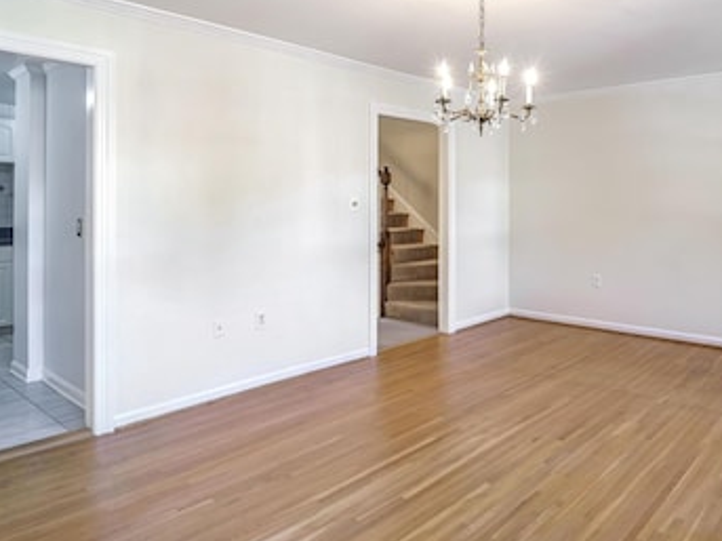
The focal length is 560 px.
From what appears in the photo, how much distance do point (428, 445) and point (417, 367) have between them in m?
1.50

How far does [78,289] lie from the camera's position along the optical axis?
4414 mm

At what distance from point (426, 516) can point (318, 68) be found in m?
3.41

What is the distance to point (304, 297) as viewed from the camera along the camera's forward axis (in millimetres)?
4754

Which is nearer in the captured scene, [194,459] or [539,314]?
[194,459]

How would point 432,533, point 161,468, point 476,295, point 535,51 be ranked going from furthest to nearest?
point 476,295 → point 535,51 → point 161,468 → point 432,533

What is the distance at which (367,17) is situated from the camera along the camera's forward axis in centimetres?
352

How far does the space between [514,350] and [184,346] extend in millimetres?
2707

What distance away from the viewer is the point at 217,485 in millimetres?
3119

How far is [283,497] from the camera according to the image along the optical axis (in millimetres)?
2915

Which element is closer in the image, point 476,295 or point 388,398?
point 388,398

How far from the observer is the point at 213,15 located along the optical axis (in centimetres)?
375

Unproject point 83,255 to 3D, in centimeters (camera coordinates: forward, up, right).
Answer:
(432, 14, -179)

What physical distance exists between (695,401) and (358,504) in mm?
2417

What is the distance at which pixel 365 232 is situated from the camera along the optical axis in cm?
505

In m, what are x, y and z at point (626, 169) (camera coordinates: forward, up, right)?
(5.24, 1.02, 2.71)

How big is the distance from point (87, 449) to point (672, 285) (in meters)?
4.74

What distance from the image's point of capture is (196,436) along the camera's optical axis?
12.3 ft

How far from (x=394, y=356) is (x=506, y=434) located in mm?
1895

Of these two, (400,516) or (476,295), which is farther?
(476,295)

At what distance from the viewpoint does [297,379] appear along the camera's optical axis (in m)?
4.68

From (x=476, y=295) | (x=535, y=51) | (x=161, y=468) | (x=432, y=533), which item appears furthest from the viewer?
(x=476, y=295)

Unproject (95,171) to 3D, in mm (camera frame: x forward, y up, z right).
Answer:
(3711, 617, -1507)
